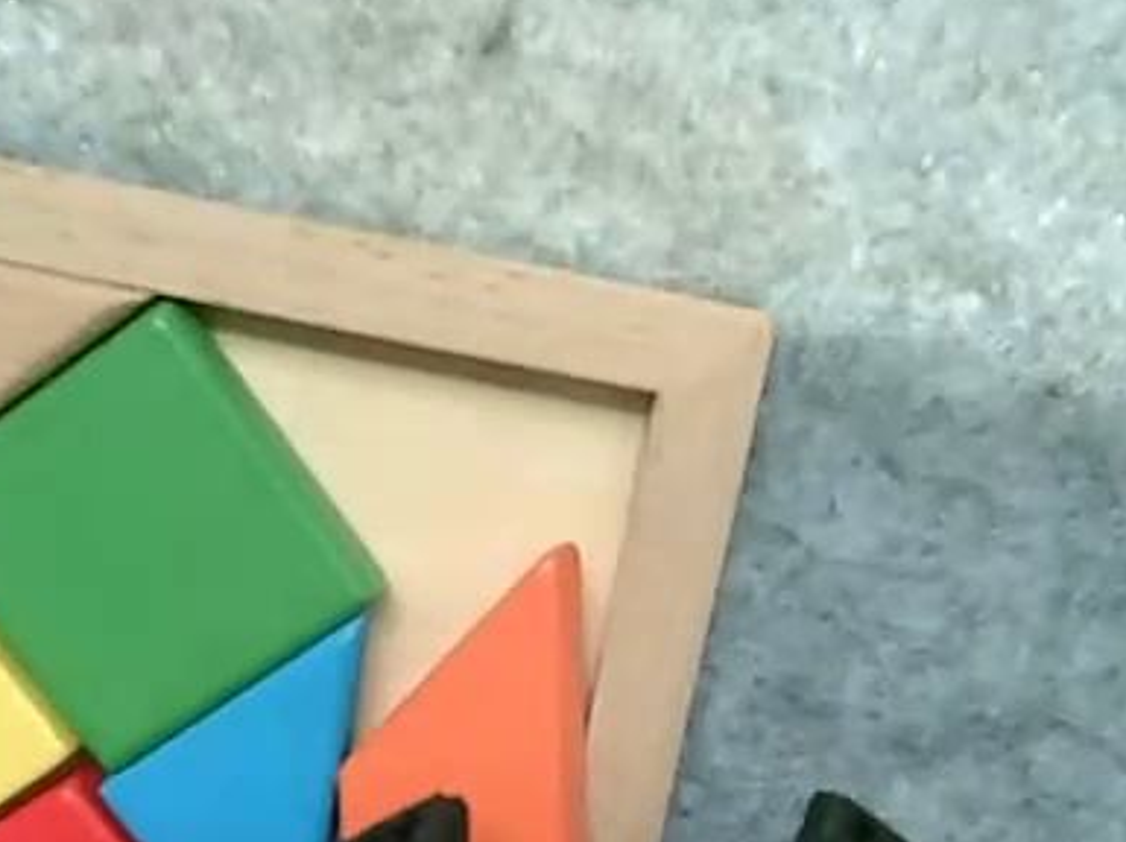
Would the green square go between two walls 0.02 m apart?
nope
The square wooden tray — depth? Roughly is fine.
I'd estimate 0.14 m.
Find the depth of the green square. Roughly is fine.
0.13 m from the camera.
